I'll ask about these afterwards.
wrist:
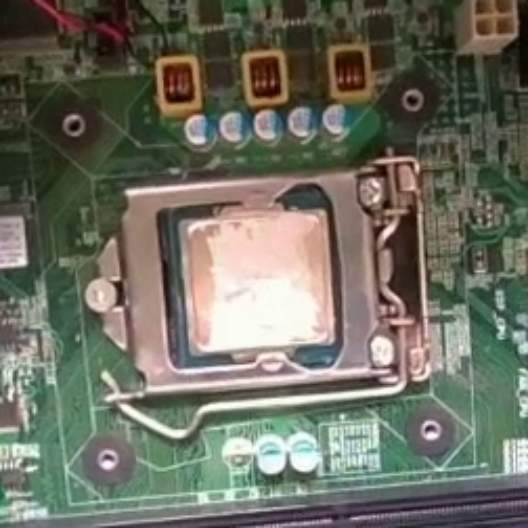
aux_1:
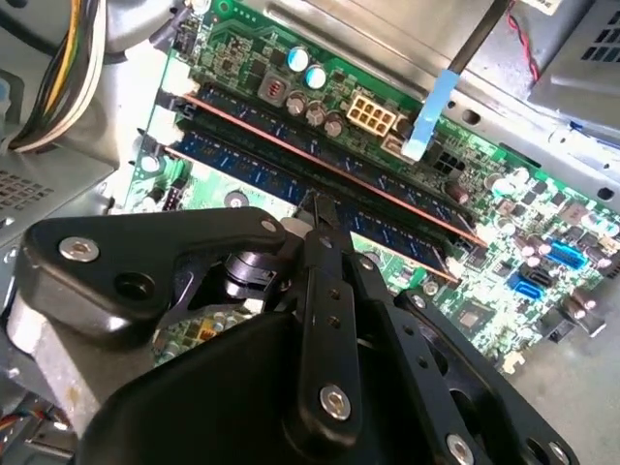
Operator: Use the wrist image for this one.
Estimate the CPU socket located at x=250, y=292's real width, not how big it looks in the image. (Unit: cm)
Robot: 5.1
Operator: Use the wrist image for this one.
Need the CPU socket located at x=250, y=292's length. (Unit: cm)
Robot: 7.3
